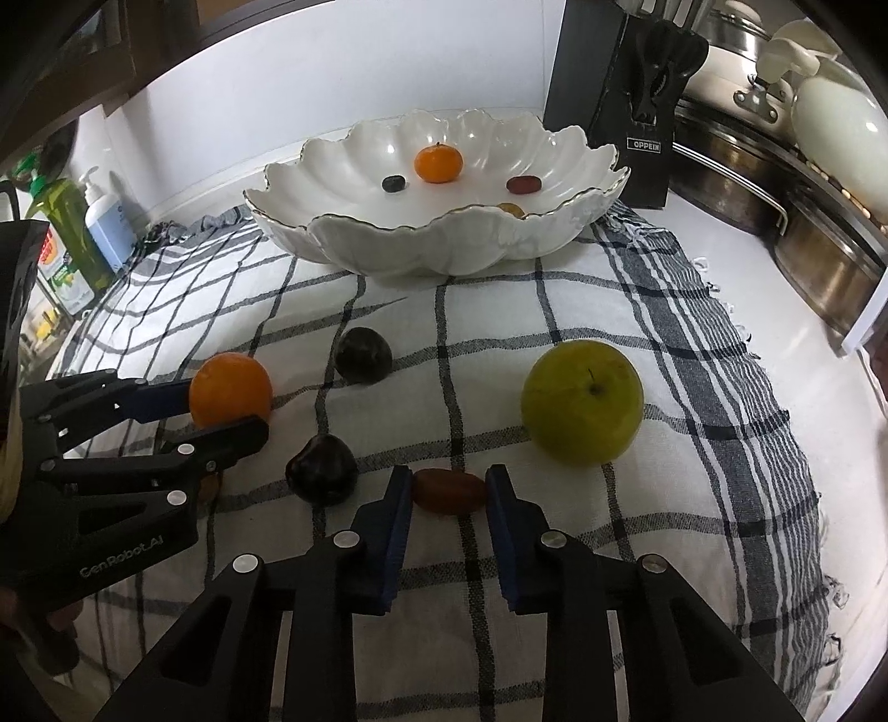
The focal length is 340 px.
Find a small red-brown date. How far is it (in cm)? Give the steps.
Position in the image: (448, 492)
Opposite edges: (446, 514), (452, 470)
Apparent size = √((452 − 446)² + (514 − 470)²) = 44 px
True size ≈ 1.7 cm
Distance from the camera = focal length × true size / apparent size = 340 × 1.7 / 44 = 13.1 cm
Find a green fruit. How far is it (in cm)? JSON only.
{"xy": [584, 394], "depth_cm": 10.8}
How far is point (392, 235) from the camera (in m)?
0.14
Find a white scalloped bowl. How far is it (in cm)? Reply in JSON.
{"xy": [325, 206], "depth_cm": 26.1}
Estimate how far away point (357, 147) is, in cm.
28.4
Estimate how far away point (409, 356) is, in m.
0.17
